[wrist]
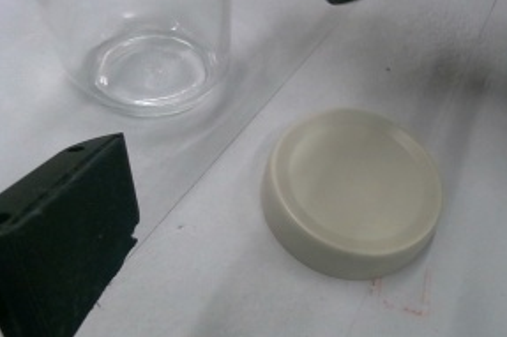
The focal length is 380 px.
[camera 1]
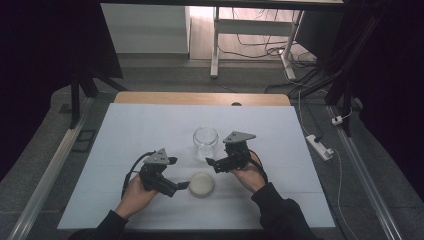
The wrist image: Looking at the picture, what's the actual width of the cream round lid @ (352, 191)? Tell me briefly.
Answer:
80 mm wide.
